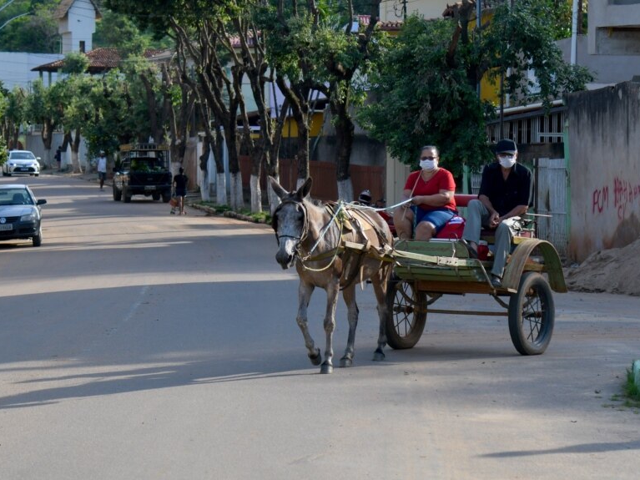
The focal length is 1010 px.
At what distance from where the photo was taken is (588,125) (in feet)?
66.8

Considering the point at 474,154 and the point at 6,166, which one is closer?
the point at 474,154

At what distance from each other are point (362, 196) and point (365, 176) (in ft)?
57.3

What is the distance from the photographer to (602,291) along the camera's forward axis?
648 inches

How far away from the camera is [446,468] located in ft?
20.1

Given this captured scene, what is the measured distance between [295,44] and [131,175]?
23.5 m

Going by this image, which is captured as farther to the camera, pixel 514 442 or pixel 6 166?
pixel 6 166

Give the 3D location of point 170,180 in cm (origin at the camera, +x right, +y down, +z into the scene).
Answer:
(-745, -296, 5016)

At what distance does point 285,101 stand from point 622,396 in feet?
95.6

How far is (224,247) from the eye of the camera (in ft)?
82.8

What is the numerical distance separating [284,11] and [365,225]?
19.8m

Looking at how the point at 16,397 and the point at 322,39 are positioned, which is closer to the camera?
the point at 16,397

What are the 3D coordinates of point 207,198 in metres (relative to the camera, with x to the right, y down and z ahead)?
(-5.64, -2.09, 50.36)

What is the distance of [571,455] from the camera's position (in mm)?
6369

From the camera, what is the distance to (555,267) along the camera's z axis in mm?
10477

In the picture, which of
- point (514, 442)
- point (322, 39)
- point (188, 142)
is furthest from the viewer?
point (188, 142)

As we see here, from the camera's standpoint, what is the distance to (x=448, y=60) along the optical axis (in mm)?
22306

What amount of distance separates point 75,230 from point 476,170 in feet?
48.7

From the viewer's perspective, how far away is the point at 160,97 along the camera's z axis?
221 ft

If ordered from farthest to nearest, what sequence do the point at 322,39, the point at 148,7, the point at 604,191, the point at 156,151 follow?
the point at 156,151 → the point at 148,7 → the point at 322,39 → the point at 604,191

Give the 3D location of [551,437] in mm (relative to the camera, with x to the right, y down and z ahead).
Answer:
(1570, 1338, 6837)

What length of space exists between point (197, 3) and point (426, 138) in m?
10.9

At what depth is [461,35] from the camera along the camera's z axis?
22.8m
